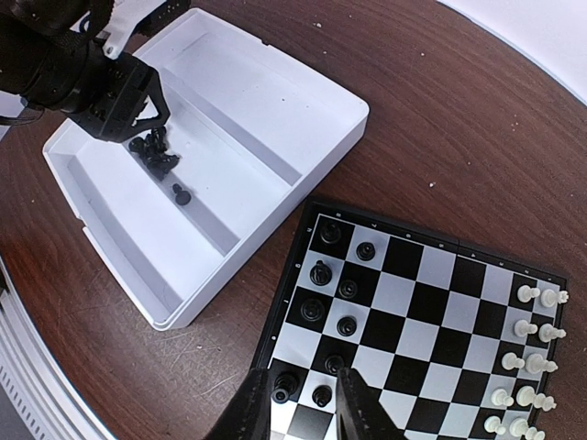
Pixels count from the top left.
Q: depth from camera for the spot at (175, 180)
No need to be exact.
A: 12 in.
Q: Estimate the camera's range to the spot at (86, 70). No need to be exact.
A: 6 in.
Q: Quick check: how far is the spot at (482, 147) from the spot at (322, 114)? No need to be exact.
A: 7 in.
Q: In three-dimensional space, how far apart are the spot at (282, 423) and the spot at (86, 70)? No need to be exact.
A: 12 in.
Q: How far does the camera sit from the spot at (289, 242)? No need to be exact.
A: 11 in.
Q: Can you tell how far the spot at (322, 114) is from the camera? No need to be exact.
A: 12 in.
